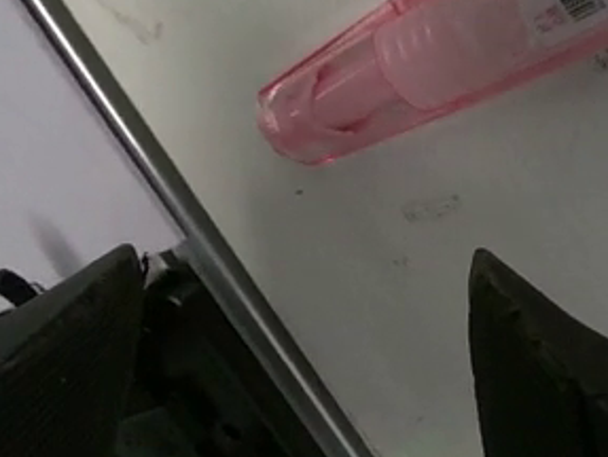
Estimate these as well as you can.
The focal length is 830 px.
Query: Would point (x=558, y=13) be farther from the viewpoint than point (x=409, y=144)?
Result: No
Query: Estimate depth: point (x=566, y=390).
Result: 8.6 cm
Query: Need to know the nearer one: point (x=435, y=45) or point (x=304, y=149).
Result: Point (x=435, y=45)
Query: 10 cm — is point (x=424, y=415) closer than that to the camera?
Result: No
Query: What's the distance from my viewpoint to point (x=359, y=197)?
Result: 19.1 cm
